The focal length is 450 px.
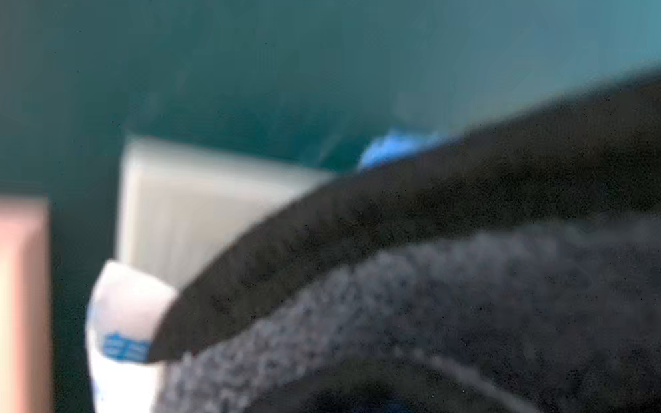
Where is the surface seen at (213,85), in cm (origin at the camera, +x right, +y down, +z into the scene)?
(-2.1, -1.9, 7.8)

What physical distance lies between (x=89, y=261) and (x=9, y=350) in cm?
2.0

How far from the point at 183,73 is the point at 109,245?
0.100 feet

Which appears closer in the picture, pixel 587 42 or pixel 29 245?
pixel 29 245

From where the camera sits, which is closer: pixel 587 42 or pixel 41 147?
pixel 41 147

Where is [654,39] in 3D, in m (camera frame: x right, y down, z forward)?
(0.077, -0.037, 0.118)

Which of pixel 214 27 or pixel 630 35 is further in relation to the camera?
pixel 630 35

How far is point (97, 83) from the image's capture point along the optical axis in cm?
7.0

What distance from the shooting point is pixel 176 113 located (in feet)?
0.250

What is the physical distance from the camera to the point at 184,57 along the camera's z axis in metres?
0.075

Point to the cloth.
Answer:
[560, 321]

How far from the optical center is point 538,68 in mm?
106

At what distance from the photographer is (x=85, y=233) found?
0.240 feet

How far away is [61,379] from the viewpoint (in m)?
0.076

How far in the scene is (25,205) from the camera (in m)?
0.069

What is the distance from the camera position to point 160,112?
7.5 centimetres

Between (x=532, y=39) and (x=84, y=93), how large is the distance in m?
0.090
